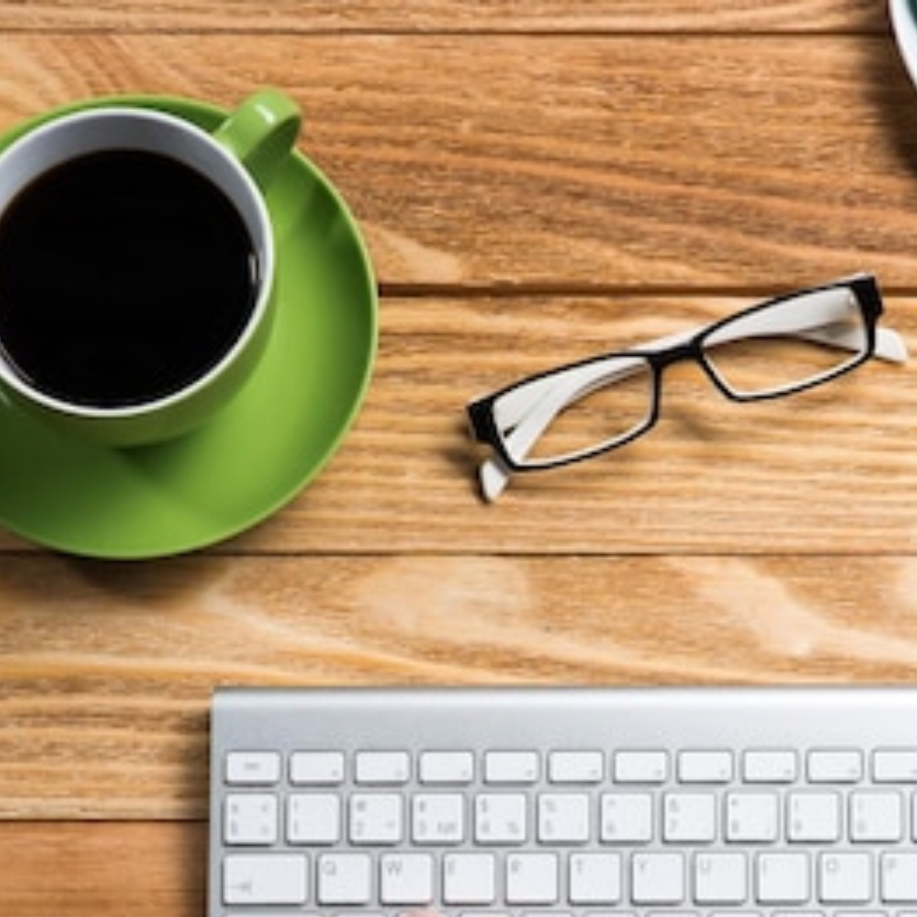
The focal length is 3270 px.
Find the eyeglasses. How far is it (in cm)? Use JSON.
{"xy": [635, 376], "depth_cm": 103.9}
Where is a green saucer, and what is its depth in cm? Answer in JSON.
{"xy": [166, 470], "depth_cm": 101.2}
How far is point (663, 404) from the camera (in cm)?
104.0
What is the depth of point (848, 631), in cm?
103.8
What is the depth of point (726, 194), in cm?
104.2
